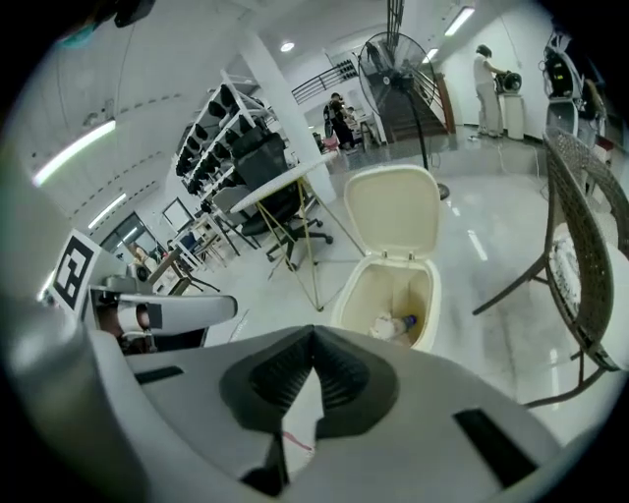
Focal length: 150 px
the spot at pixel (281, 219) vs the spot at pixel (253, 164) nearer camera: The spot at pixel (281, 219)
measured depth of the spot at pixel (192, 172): 1.90 m
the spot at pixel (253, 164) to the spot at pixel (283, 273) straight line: 1.03 m
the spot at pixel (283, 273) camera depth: 1.24 m
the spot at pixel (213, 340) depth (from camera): 0.98 m
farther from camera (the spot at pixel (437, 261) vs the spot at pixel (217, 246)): The spot at pixel (217, 246)
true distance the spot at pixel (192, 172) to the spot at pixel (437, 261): 3.34 m
